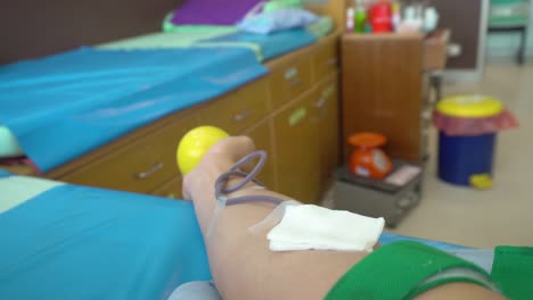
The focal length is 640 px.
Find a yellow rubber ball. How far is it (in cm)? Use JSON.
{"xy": [197, 146], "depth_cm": 73.3}
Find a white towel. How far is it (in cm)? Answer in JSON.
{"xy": [325, 230], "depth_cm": 58.6}
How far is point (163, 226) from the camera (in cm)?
65.2
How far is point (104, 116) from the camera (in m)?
0.873
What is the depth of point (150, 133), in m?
0.943
